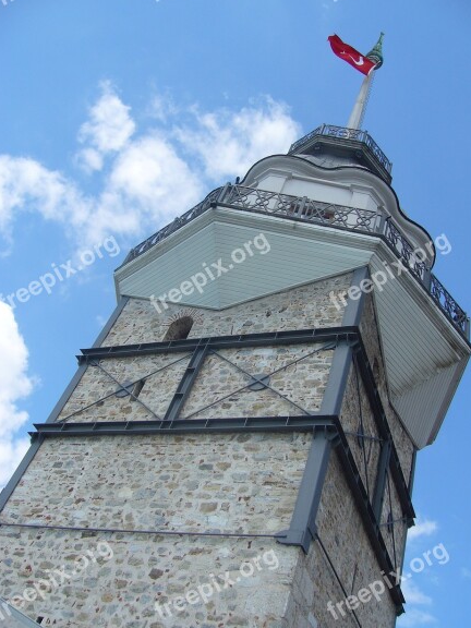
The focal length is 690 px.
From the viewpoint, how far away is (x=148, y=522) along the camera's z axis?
819 centimetres

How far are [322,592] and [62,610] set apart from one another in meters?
2.91

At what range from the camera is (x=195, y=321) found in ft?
37.5

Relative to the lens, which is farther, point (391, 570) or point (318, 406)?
point (391, 570)

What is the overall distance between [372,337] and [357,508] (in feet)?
9.28

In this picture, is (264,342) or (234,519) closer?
(234,519)

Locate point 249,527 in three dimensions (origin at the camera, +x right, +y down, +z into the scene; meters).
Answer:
(0.15, 2.38, 7.66)

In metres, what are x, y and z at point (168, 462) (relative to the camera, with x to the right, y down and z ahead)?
(-0.86, 1.90, 8.78)

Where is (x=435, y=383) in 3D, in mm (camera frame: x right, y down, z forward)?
(3517, 1217, 12054)

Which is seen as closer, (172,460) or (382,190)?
(172,460)

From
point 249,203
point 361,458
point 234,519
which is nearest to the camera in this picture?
point 234,519

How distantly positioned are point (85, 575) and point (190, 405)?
2633 millimetres

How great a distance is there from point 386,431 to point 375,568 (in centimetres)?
211

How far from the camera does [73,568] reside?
8.08 metres

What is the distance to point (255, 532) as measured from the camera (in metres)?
7.58

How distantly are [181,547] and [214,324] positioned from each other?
13.8ft

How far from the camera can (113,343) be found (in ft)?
38.4

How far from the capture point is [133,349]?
11.1m

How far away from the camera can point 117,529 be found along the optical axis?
8.28 metres

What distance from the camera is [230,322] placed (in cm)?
1102

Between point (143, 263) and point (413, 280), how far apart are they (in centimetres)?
489

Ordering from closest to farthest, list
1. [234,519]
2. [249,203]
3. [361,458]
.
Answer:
[234,519]
[361,458]
[249,203]

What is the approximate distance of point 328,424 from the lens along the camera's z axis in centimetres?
828
